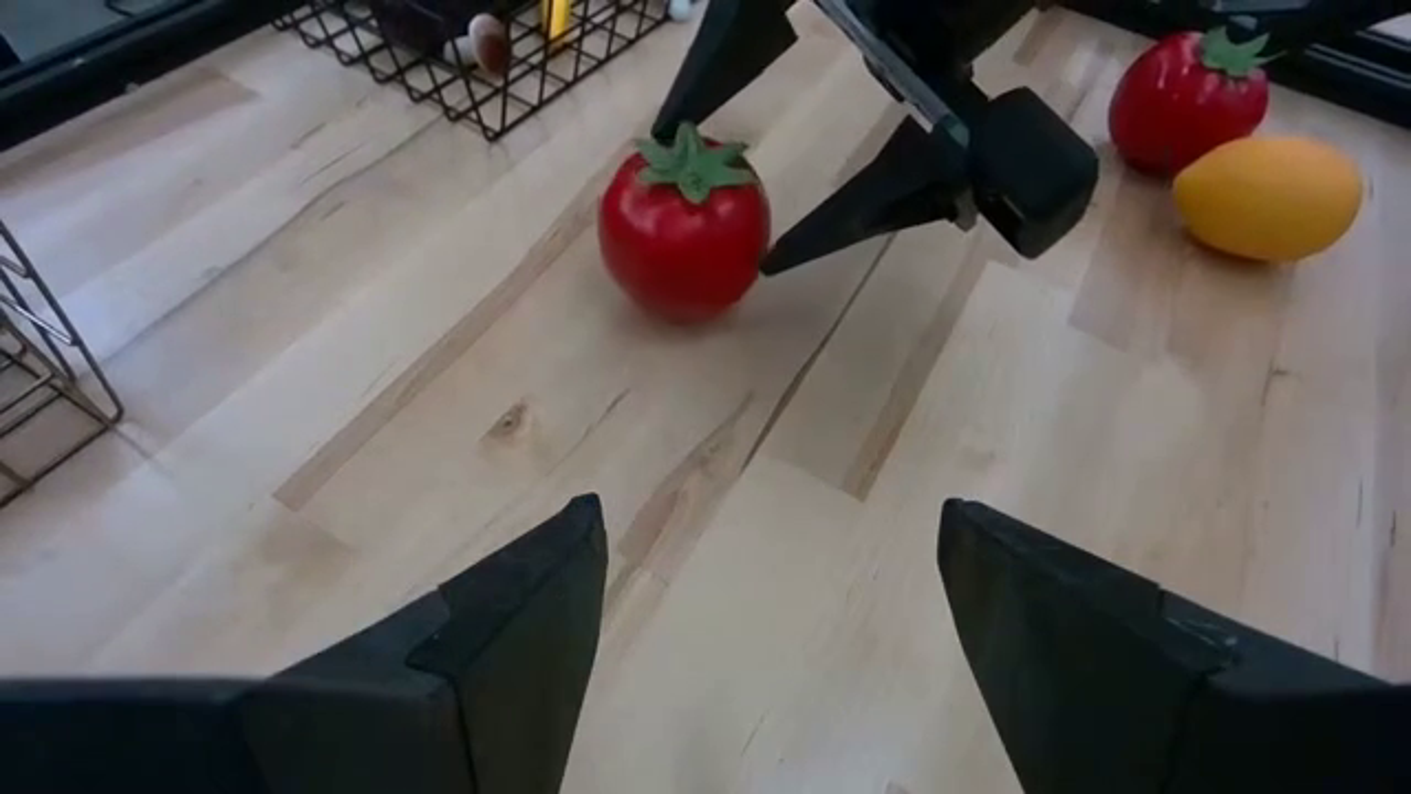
the tomato real width ... 6.2 cm
